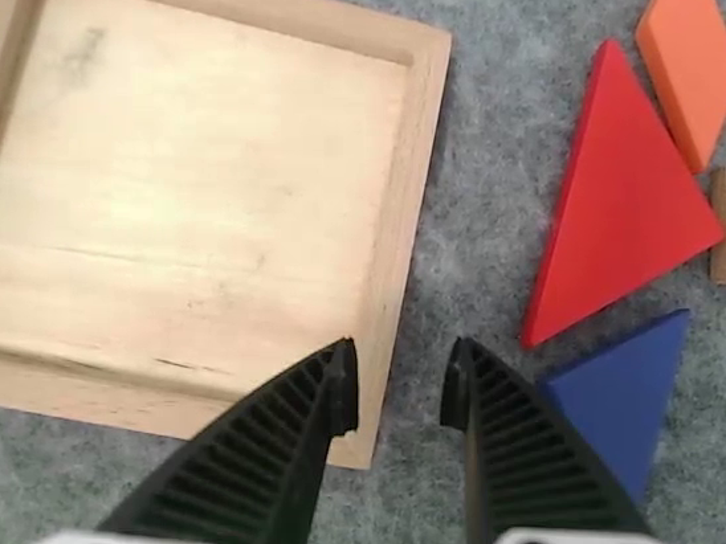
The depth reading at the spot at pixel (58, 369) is 6.0 in.
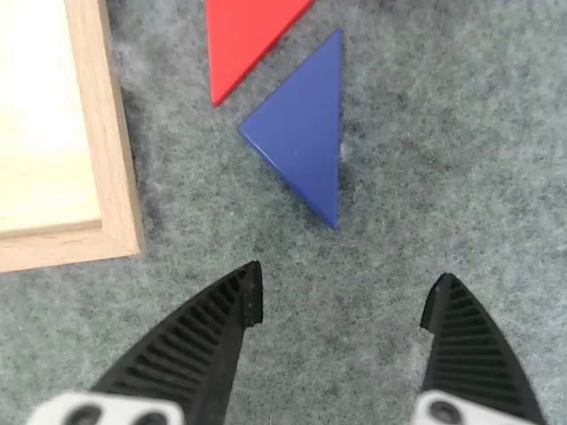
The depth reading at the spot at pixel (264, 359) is 5.9 in.
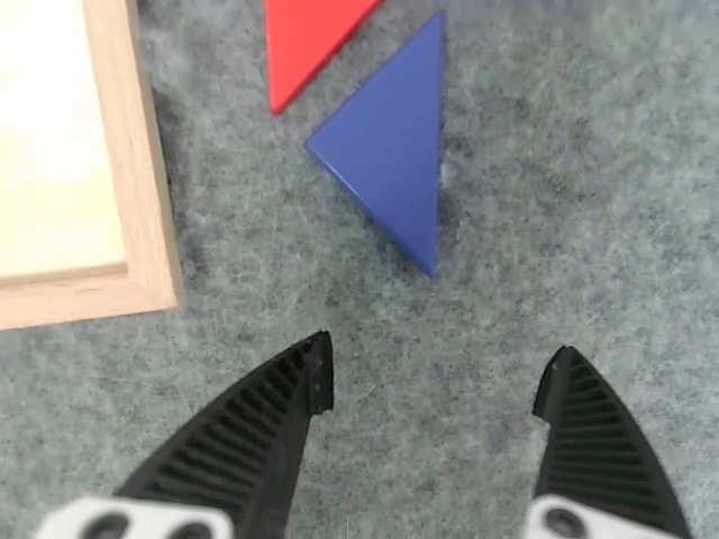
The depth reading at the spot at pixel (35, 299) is 5.2 in.
